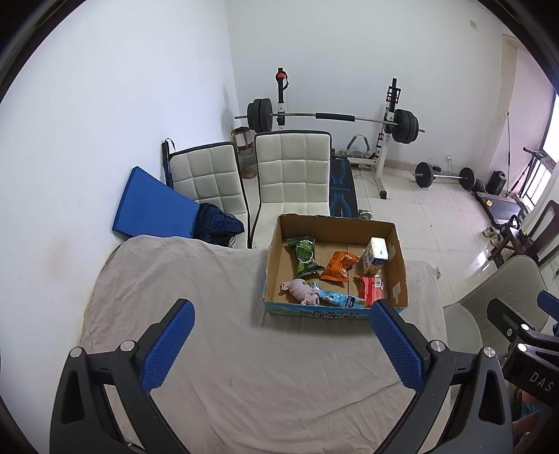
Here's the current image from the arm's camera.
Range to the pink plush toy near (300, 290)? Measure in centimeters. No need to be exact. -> Looks like 51 centimeters.
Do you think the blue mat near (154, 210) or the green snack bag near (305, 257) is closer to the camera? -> The green snack bag is nearer.
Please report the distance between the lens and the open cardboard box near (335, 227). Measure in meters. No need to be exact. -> It's roughly 0.60 meters from the lens.
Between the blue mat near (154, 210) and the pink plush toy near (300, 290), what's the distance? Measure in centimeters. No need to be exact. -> Estimated: 74 centimeters.
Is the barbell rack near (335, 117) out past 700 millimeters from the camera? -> Yes
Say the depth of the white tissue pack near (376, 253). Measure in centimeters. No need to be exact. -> It's 50 centimeters away.
